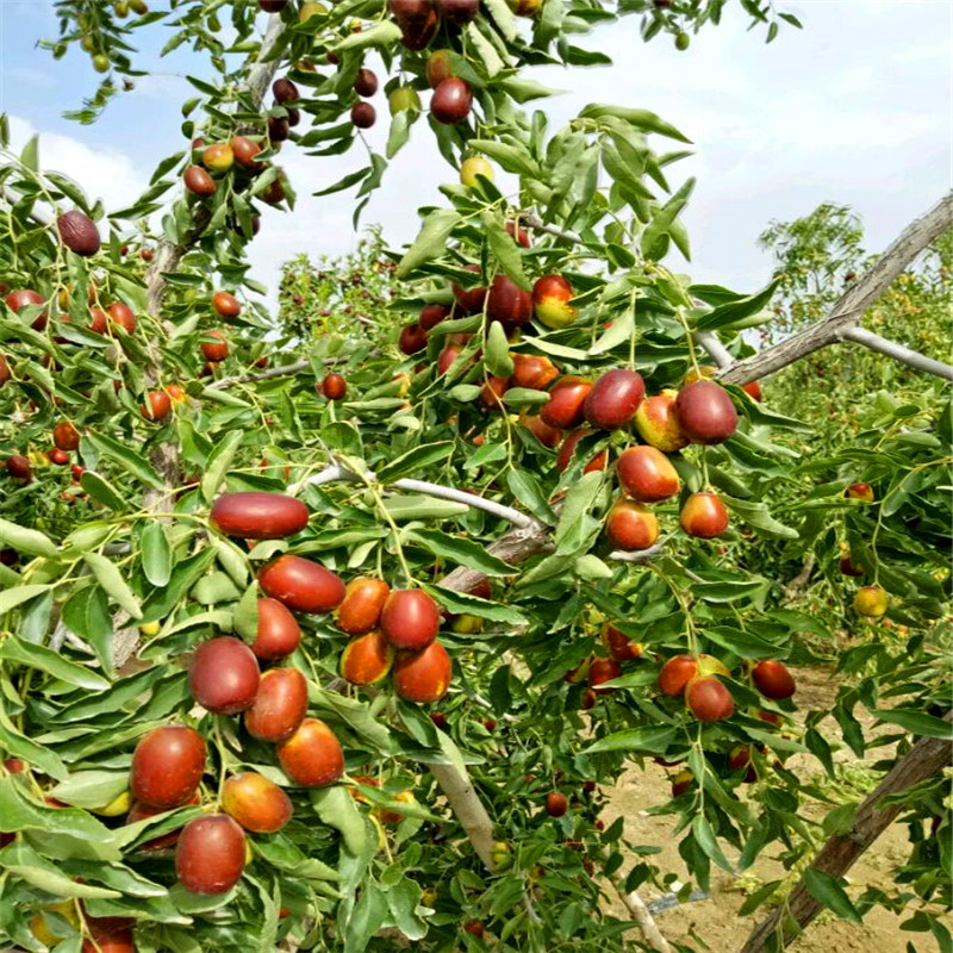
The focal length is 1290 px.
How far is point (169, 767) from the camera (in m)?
0.504
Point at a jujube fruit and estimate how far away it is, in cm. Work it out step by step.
Position in the image: (259, 515)
Opposite edges: (210, 514), (307, 517)
Span in pixels = sqrt((307 - 210)**2 + (517 - 514)**2) = 97 px
Physical span ~ 4.1 cm
Distance = focal length * physical span / span in pixels = 1290 * 4.1 / 97 = 54.5 cm
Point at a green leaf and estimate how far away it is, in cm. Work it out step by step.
Position in the image: (634, 119)
Opposite edges: (585, 107), (690, 139)
Span in pixels = sqrt((690 - 585)**2 + (139 - 107)**2) = 110 px
Physical span ~ 5.4 cm
Distance = focal length * physical span / span in pixels = 1290 * 5.4 / 110 = 63.3 cm
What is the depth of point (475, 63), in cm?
71.8
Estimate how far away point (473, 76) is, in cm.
70.9
